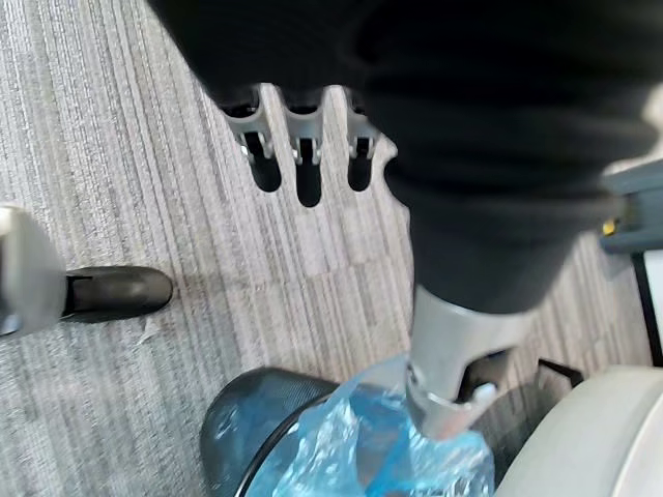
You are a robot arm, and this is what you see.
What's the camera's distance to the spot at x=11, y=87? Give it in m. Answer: 0.361 m
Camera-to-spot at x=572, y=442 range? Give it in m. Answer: 0.510 m
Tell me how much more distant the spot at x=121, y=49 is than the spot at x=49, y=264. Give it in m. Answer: 0.180 m
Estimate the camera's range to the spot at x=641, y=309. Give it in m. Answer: 1.412 m
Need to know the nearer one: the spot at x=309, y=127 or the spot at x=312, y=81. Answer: The spot at x=312, y=81
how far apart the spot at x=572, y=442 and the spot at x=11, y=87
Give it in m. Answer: 0.924 m
